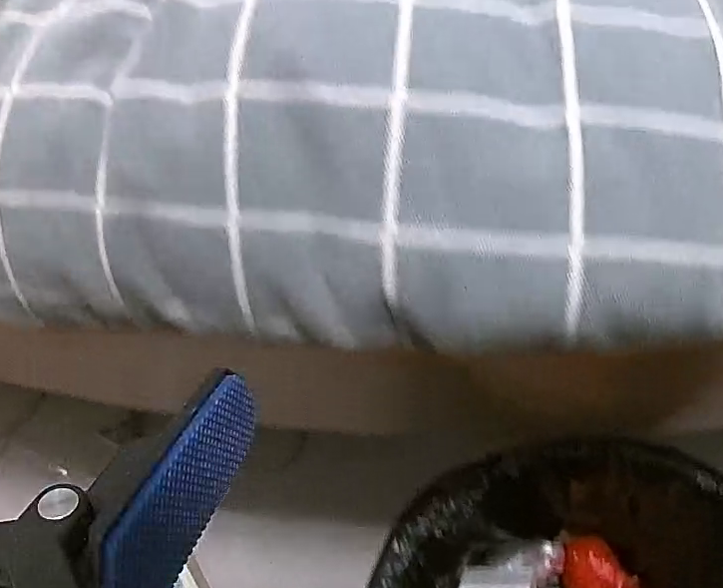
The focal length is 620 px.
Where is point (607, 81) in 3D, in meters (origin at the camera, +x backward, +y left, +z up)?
(-0.155, -0.068, 0.060)

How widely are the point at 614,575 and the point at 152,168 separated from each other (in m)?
0.515

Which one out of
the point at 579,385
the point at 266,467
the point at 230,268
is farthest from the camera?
the point at 266,467

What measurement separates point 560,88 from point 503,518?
0.331m

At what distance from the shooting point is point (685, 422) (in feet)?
1.087

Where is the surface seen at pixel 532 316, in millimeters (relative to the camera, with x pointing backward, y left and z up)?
(-161, -46, -7)

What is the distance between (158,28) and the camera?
0.597 ft

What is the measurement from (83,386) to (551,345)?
1.172 ft

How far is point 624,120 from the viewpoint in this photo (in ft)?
0.501

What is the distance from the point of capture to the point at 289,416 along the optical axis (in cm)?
38.0

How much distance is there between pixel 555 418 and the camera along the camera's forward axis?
0.329 metres

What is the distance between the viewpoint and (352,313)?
178 mm

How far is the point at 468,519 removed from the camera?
0.368 metres

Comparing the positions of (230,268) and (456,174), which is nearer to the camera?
(456,174)

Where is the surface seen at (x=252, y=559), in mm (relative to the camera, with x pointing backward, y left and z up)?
(-602, 125, -279)

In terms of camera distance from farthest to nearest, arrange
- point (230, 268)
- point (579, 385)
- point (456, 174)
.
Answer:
point (579, 385) → point (230, 268) → point (456, 174)

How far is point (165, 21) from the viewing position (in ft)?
0.597

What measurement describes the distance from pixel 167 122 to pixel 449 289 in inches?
3.83

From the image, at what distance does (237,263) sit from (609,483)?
12.72 inches

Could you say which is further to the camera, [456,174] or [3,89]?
[3,89]

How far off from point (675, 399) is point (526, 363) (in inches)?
4.15

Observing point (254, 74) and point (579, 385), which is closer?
point (254, 74)

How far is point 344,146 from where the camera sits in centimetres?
16.4
